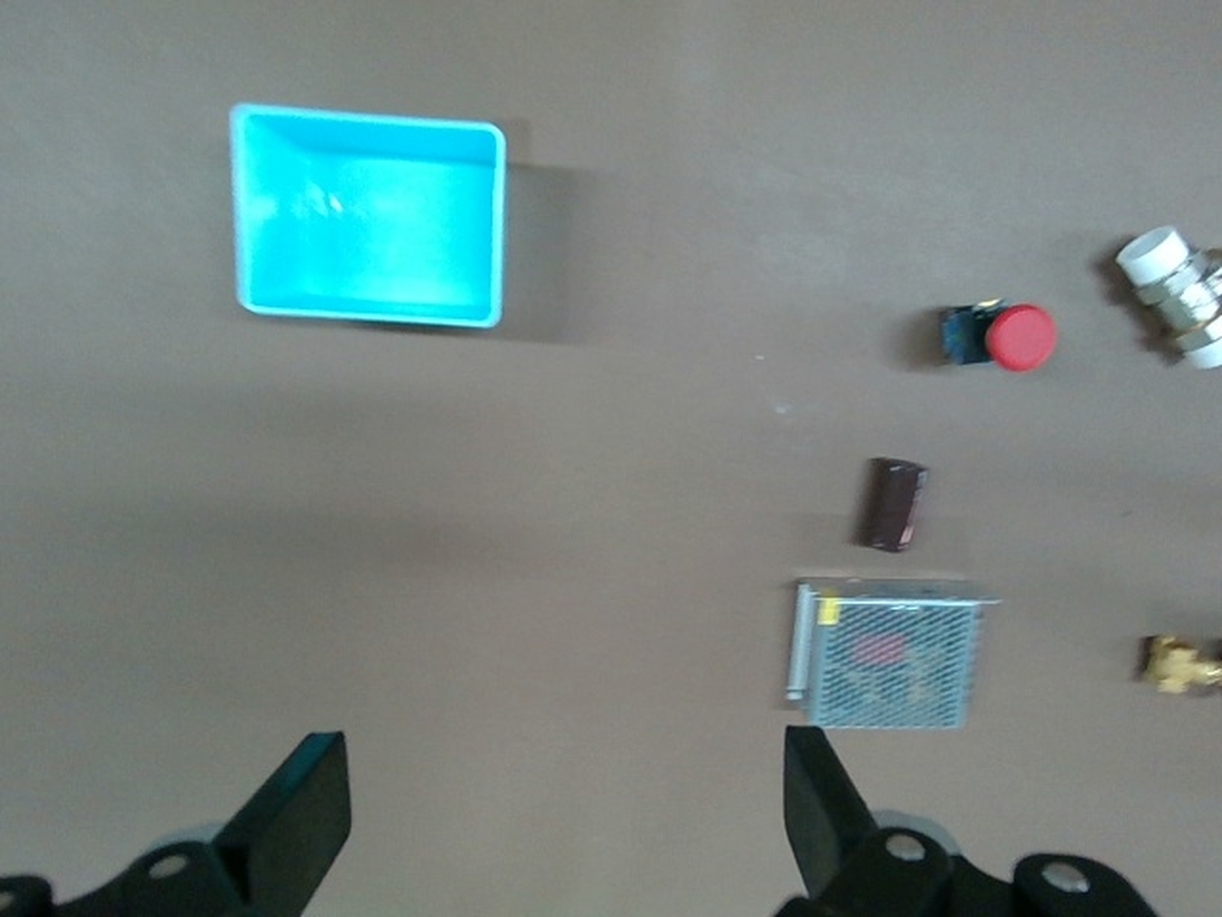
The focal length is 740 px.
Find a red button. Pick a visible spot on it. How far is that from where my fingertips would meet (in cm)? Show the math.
Where the fingertips would meet: pixel (570, 746), depth ≈ 16.4 cm
Red button: pixel (1020, 339), depth ≈ 43.1 cm
Ahead = object depth - fingertip depth = 43.1 - 16.4 = 26.7 cm
Right of the fingertips ≈ 24.7 cm
Down from the fingertips ≈ -13.7 cm
Total distance = √(ahead² + right² + down²) = √(26.7² + 24.7² + (-13.7)²) = 38.9 cm
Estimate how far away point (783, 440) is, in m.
0.514
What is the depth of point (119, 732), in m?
0.547
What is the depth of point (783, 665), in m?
0.552
